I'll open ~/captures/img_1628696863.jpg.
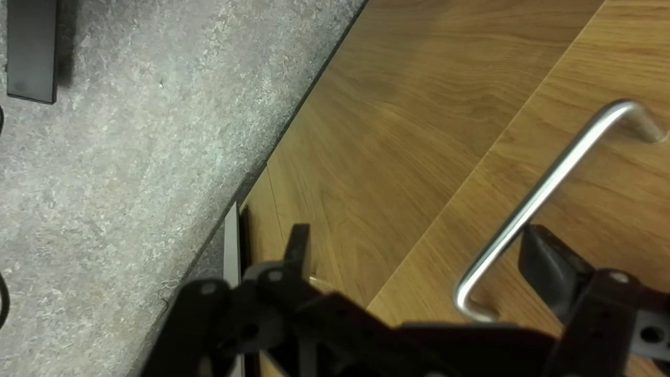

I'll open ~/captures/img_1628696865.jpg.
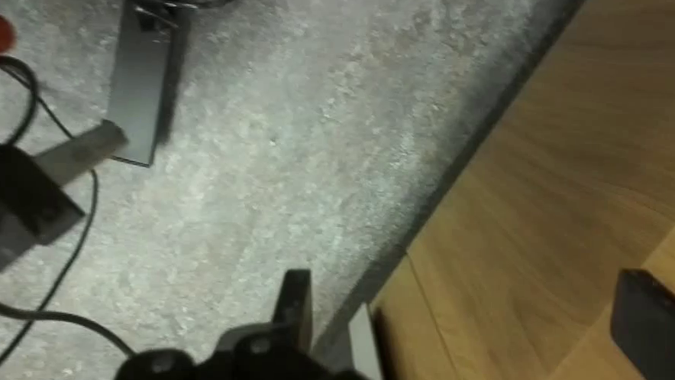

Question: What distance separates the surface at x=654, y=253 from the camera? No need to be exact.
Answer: approximately 41 centimetres

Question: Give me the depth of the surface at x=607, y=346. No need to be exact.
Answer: approximately 40 centimetres

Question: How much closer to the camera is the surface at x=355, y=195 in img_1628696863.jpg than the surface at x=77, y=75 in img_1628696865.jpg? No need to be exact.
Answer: 44 centimetres

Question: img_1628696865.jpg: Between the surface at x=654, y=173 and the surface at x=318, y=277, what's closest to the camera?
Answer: the surface at x=654, y=173

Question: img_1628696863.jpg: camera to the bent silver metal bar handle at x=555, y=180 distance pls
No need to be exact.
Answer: approximately 18 centimetres

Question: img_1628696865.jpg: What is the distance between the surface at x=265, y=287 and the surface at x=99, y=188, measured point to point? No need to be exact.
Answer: approximately 32 centimetres

